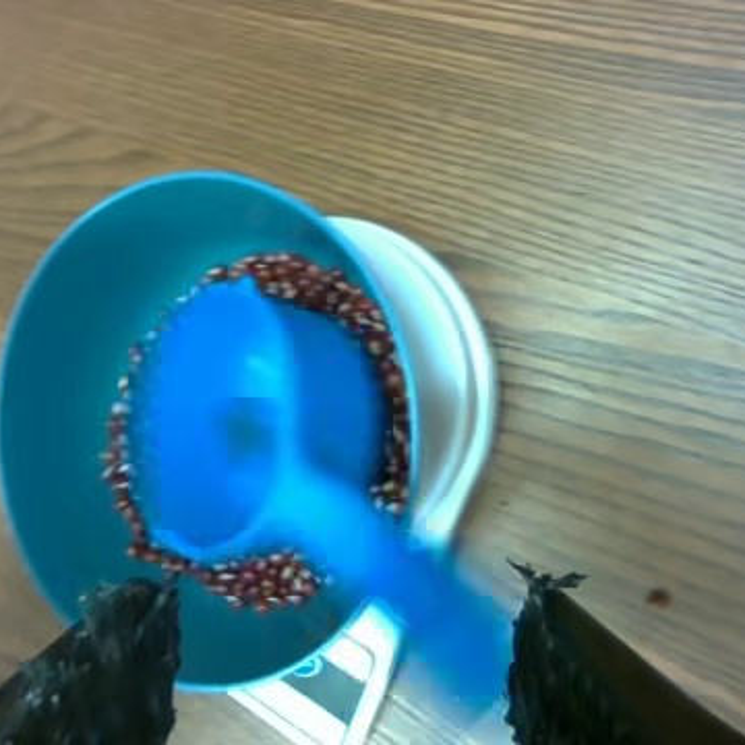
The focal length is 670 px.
[request] How much left-right adjustment before the fingers are lined up with the beans seen at (299,280)?
A: 0.9 inches to the left
B: 0.9 inches to the right
[reply] A
[request] If we only count the gripper's forward direction, how far is the beans seen at (299,280) from the fingertips?
A: 13.1 inches
B: 25.0 inches
C: 6.9 inches
D: 47.7 inches
[reply] C
